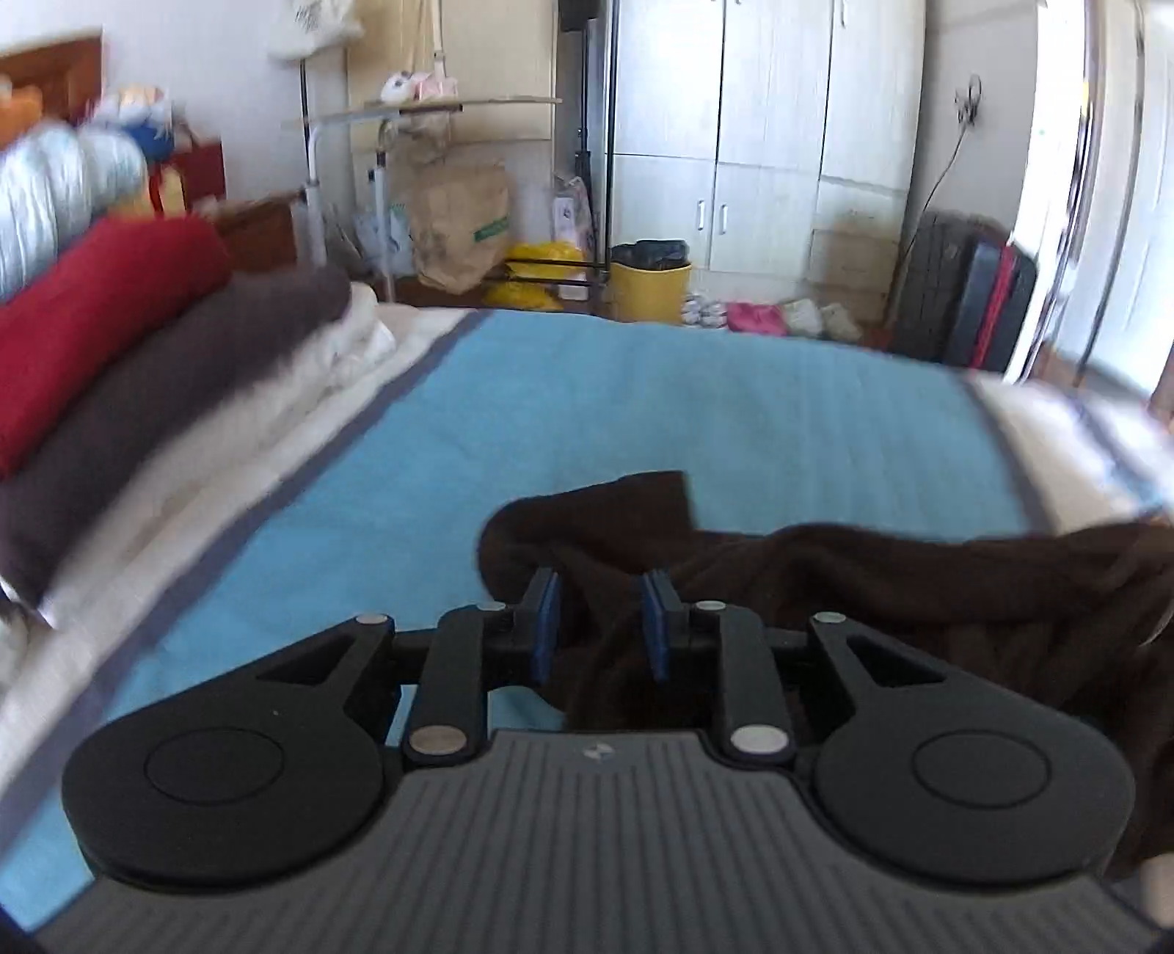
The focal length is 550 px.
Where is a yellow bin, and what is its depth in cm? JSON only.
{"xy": [642, 296], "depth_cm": 143.0}
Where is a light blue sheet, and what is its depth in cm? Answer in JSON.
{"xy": [780, 432], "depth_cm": 39.9}
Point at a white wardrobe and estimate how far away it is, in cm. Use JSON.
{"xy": [768, 120], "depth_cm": 141.4}
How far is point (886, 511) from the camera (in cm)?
32.1
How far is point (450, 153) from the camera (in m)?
1.600
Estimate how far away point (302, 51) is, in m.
1.110
